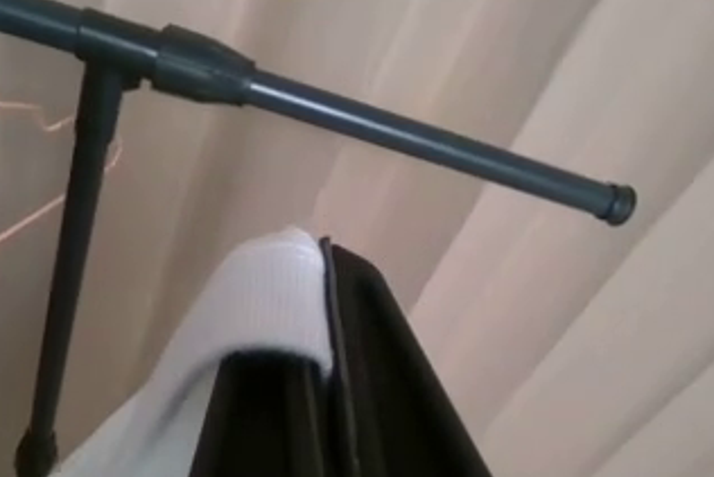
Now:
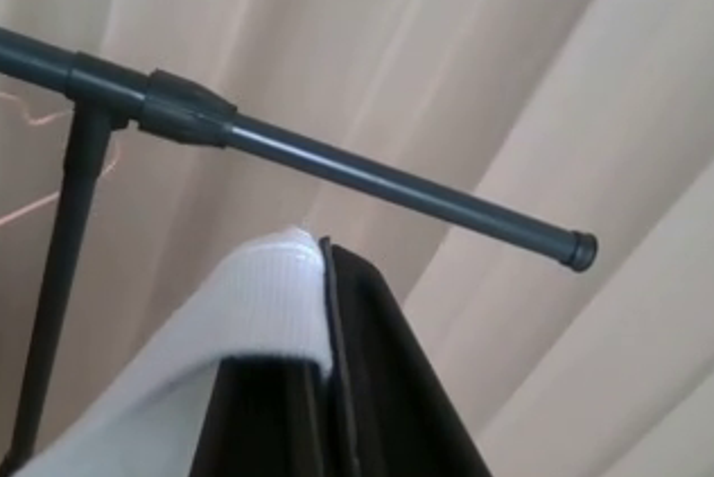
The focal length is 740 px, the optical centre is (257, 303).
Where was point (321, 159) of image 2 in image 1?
[346, 116]
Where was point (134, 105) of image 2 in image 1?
[146, 62]
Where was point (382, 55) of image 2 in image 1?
[402, 9]
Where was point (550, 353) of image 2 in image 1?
[577, 318]
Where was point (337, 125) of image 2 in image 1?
[356, 85]
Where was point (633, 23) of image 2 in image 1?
out of view
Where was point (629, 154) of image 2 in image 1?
[662, 108]
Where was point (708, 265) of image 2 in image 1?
out of view
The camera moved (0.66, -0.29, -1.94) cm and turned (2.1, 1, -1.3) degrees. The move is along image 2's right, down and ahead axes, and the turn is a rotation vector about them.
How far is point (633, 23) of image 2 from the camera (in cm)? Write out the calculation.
Match in image 1: out of view, so can't triangulate
Depth ≈ 61.6 cm
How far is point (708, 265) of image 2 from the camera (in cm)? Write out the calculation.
Match in image 1: out of view, so can't triangulate
Depth ≈ 77.4 cm
